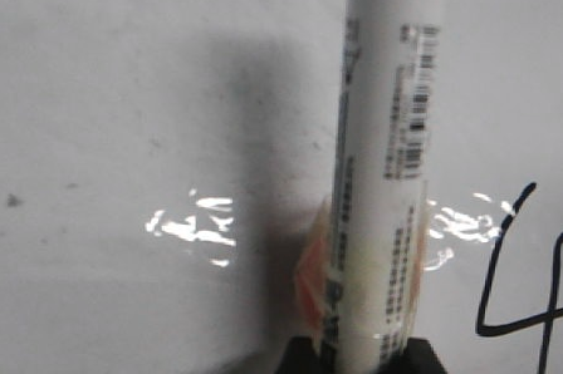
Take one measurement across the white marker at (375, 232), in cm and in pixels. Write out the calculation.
Real span ≈ 1.4 cm
Endpoints: (331, 229), (418, 236)
Span in the image = √((418 − 331)² + (236 − 229)²) = 87 px
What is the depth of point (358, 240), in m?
0.092
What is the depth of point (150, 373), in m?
0.126
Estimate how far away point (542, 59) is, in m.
0.163
